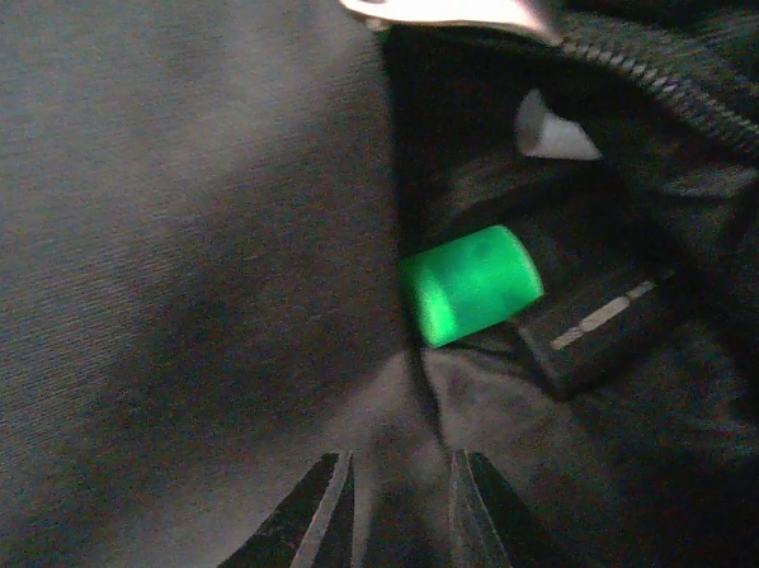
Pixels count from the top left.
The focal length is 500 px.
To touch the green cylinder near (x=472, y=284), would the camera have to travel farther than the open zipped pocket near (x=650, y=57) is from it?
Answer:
yes
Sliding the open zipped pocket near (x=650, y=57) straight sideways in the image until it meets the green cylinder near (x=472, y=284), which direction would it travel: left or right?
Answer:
left
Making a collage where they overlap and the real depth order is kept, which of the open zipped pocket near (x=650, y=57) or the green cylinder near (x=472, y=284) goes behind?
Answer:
the green cylinder
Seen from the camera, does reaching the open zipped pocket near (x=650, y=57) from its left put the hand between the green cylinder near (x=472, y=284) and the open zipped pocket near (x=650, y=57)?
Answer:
yes
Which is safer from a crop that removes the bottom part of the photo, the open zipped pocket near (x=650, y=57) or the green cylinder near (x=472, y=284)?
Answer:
the open zipped pocket
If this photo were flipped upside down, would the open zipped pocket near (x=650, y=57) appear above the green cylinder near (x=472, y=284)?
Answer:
no
